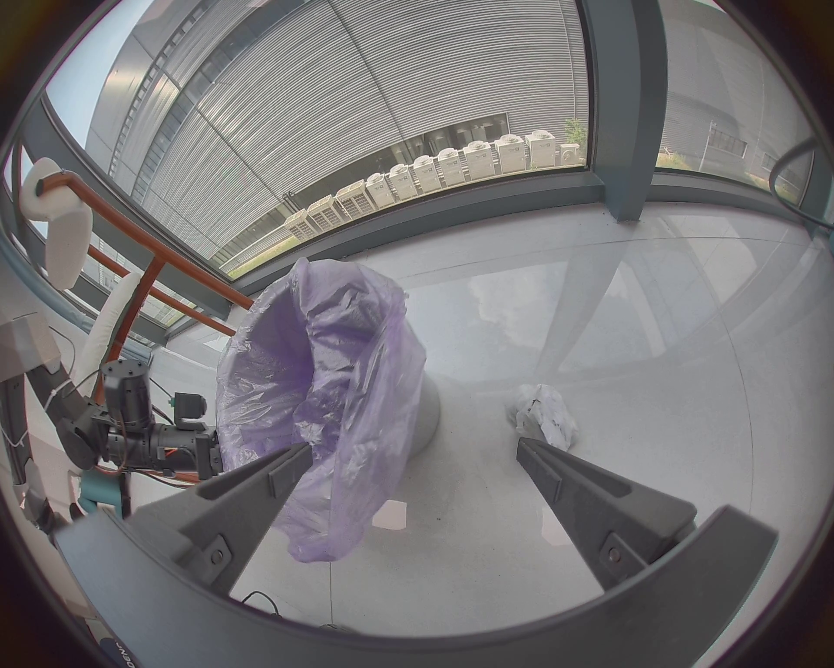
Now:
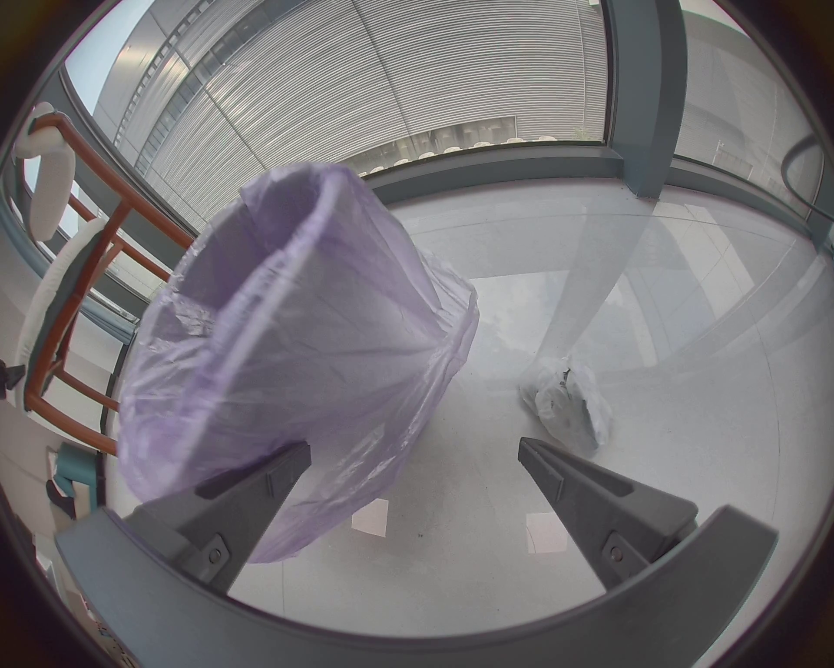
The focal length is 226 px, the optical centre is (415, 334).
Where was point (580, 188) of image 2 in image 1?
[565, 218]
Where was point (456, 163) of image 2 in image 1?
[453, 202]
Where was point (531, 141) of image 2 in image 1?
[519, 171]
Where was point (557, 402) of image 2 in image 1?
[526, 423]
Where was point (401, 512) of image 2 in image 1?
[423, 502]
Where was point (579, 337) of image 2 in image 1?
[554, 364]
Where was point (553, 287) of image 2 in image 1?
[535, 322]
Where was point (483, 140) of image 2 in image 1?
[475, 177]
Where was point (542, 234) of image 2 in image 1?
[528, 271]
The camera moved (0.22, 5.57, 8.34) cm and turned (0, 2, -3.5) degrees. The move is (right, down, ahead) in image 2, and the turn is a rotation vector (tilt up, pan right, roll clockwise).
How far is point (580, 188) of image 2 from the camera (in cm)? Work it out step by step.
In image 1: (565, 218)
Lens distortion: too large to triangulate
Depth by eye: about 34.0 cm
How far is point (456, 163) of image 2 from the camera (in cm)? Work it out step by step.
In image 1: (453, 202)
Lens distortion: too large to triangulate
Depth by eye: about 40.3 cm
